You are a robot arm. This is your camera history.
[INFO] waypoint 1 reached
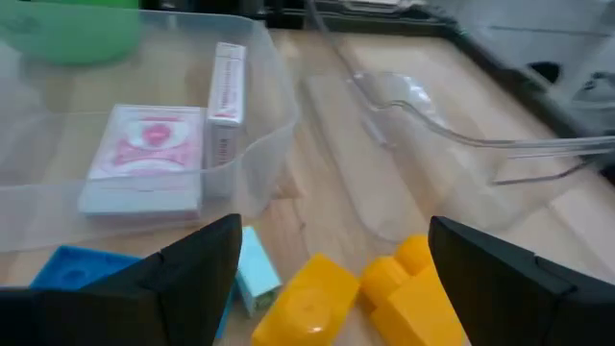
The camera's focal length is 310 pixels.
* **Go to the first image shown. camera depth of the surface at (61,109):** 25.8 cm
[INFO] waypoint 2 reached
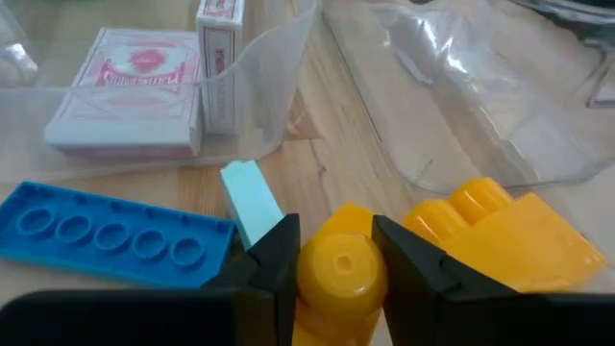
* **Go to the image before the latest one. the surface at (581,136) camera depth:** 35.0 cm
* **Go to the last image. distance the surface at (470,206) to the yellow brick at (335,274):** 9.1 cm
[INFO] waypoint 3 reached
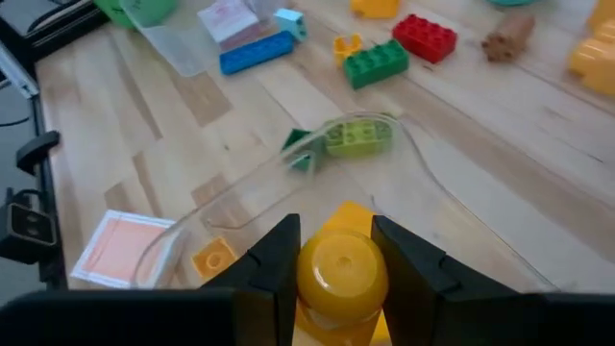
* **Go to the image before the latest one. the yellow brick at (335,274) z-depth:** 8.2 cm
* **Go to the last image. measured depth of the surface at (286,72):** 38.6 cm
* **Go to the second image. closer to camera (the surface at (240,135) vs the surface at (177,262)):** the surface at (177,262)
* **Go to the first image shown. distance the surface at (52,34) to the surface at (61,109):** 6.2 cm
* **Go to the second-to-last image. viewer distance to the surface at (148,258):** 12.6 cm
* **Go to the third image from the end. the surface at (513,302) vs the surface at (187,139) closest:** the surface at (513,302)
